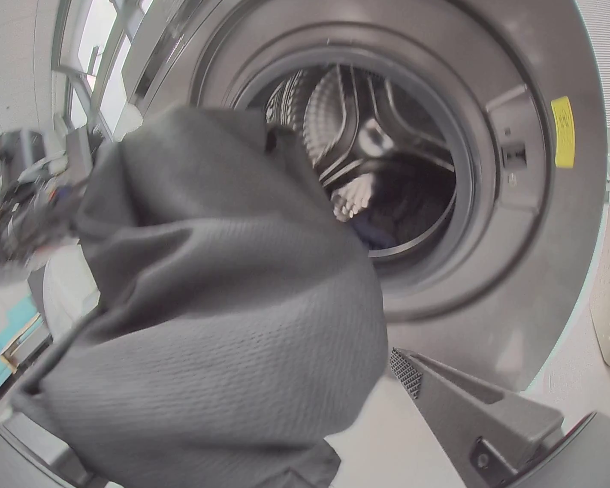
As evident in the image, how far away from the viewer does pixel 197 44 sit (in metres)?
0.19

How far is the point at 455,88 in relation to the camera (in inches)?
5.60

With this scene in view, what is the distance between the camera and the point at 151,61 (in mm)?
224

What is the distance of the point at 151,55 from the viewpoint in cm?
21.7

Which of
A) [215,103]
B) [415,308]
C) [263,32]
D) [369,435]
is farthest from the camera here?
[369,435]

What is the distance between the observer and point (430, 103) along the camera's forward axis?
158mm

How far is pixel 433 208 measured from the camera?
0.34 m

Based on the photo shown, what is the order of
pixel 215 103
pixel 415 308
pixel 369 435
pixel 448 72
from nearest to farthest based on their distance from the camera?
pixel 448 72
pixel 215 103
pixel 415 308
pixel 369 435

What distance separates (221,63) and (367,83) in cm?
30.7

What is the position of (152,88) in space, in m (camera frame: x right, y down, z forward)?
(-0.239, -0.252, 0.261)

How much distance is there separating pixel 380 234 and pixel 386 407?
1.246ft

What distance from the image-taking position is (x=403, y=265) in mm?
305

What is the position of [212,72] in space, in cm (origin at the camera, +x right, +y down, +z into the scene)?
(-11.0, -21.4, 21.8)

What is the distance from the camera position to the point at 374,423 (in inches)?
15.66

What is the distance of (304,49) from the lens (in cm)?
17.0

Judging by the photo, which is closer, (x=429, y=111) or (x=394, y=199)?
(x=429, y=111)

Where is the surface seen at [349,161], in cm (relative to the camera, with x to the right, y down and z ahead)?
(10.7, -19.3, 50.6)

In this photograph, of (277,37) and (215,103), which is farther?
(215,103)

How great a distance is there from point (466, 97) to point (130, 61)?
48.4 centimetres

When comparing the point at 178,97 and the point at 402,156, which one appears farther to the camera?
the point at 402,156

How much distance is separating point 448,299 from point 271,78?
33.8 centimetres

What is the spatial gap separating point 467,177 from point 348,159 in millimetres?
358

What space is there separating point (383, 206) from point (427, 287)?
0.620 ft
